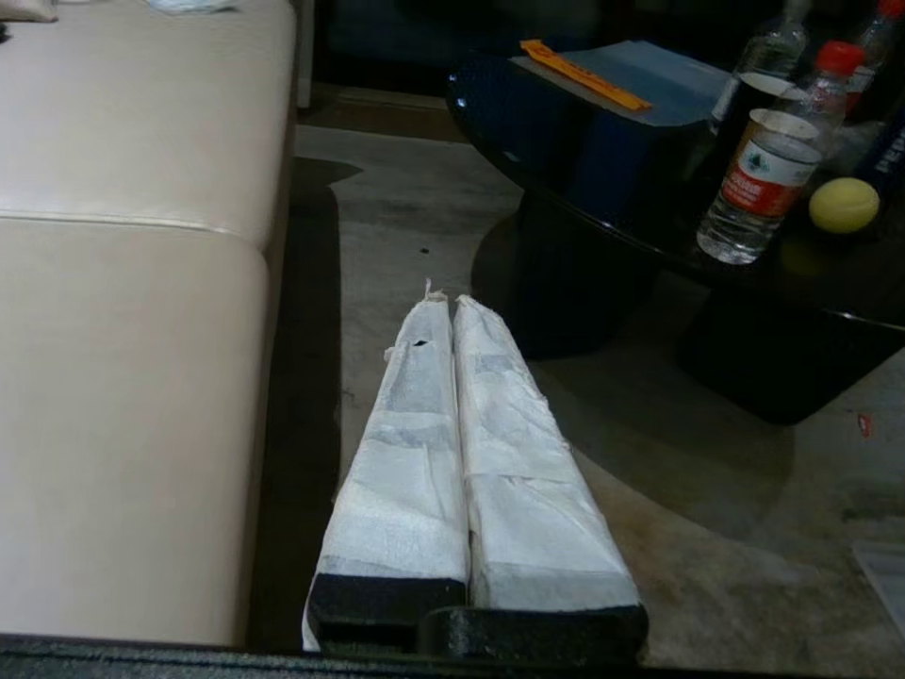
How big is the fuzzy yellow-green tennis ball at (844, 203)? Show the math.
Real size ≈ 6.4 cm
Endpoints: (844, 178), (844, 233)
Size in pixels = 233 - 178 = 55 px
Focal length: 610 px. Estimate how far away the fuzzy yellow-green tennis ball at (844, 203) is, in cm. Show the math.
Depth = focal length × real size / size in pixels = 610 × 6.4 / 55 = 71.0 cm
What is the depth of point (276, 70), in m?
0.866
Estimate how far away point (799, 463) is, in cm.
105.8
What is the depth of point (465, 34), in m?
1.907
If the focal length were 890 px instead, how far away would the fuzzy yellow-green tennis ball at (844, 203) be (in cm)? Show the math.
Depth = focal length × real size / size in pixels = 890 × 6.4 / 55 = 103.6 cm
